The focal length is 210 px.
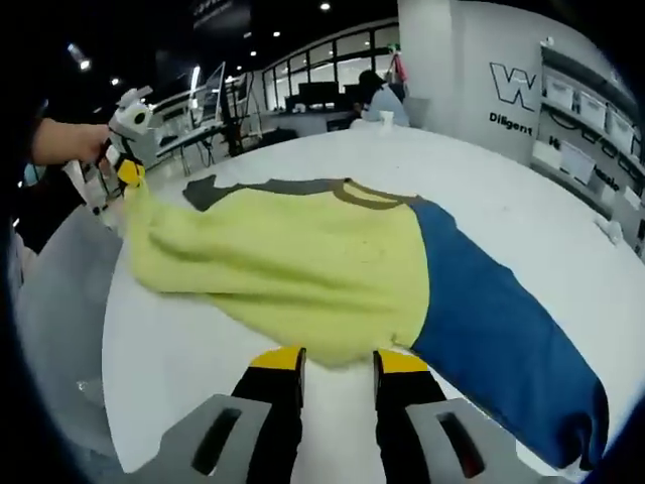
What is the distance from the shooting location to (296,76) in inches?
159.09

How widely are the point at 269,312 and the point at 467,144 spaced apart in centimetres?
92.5

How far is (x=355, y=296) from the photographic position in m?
0.166

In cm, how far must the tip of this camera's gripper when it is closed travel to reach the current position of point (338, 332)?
1.9

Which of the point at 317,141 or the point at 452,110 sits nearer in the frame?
the point at 317,141

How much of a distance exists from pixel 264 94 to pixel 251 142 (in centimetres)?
306.4

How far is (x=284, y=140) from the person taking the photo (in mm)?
2354

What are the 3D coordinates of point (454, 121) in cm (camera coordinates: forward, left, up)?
(178.4, -134.7, 147.2)

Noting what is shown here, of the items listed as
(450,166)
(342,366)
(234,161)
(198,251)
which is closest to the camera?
(342,366)

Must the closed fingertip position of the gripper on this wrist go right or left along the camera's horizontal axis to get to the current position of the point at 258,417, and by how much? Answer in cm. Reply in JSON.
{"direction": "left", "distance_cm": 3.6}

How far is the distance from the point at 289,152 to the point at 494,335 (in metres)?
0.591

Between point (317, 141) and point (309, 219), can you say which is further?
point (317, 141)

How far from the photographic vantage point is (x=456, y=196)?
0.986 feet

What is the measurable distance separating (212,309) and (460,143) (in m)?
0.934

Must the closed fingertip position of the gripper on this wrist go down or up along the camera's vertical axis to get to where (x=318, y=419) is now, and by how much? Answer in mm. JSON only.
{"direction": "down", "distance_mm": 46}

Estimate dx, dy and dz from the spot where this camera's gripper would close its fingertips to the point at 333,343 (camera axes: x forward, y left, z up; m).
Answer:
(0.010, 0.012, -0.007)

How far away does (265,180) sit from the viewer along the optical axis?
1.264 feet

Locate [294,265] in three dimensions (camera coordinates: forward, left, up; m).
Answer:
(0.196, 0.036, -0.012)

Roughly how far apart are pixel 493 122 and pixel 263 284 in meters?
2.628

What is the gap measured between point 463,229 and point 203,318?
0.301 meters

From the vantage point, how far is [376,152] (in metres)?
0.487

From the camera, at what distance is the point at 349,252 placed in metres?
0.204

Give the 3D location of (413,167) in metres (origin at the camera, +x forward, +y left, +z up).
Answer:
(0.397, -0.165, 0.175)

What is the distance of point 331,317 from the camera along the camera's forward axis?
15.4 cm

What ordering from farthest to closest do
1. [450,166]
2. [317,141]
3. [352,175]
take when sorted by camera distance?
[317,141] > [450,166] > [352,175]

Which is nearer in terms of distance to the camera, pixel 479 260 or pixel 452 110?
pixel 479 260

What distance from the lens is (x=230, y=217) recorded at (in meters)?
0.264
